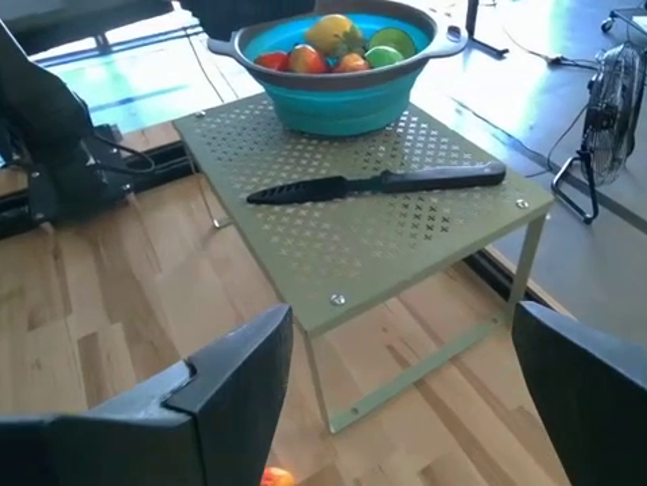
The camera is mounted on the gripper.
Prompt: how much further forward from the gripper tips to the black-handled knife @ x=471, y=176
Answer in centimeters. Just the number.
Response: 26.3

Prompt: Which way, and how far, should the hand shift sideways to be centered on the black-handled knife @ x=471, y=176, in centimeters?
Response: 7.3 right

